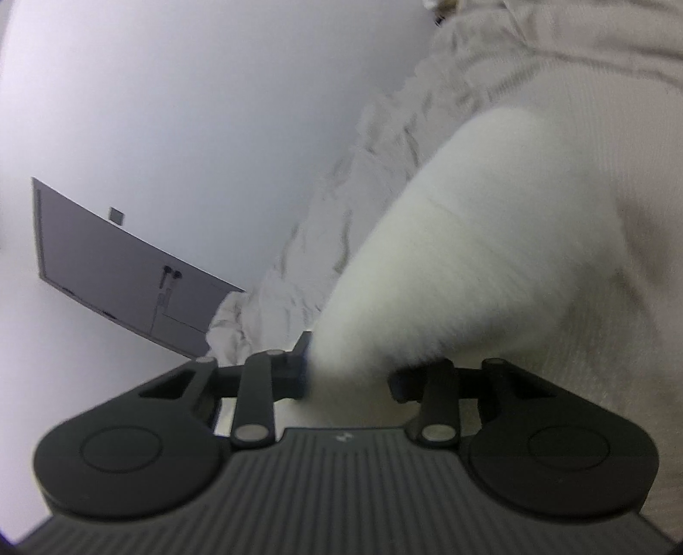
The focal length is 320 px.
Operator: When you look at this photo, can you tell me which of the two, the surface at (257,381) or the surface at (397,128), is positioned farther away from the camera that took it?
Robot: The surface at (397,128)
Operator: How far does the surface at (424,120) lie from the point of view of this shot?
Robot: 20.4 inches
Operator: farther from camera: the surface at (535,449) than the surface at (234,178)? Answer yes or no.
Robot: No
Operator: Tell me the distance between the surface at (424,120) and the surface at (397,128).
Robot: 4.0 inches
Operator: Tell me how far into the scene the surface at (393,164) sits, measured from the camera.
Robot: 22.2 inches
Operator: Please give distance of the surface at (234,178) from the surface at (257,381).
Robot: 54.5 inches
